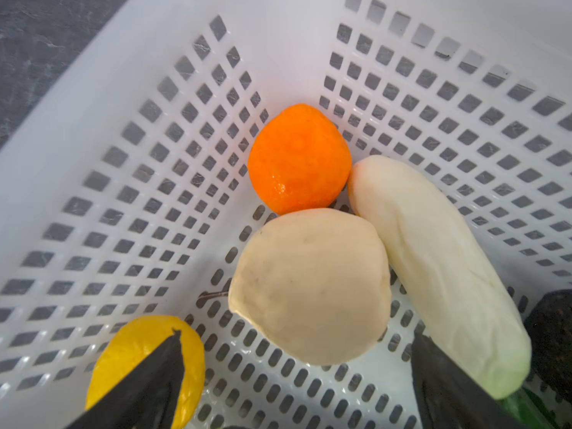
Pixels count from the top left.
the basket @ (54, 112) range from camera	3.3 inches
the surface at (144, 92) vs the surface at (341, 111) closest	the surface at (144, 92)
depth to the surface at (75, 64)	3.3 inches
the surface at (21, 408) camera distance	4.6 inches
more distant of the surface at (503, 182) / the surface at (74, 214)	the surface at (503, 182)
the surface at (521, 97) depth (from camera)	3.7 inches
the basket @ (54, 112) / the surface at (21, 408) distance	4.6 inches
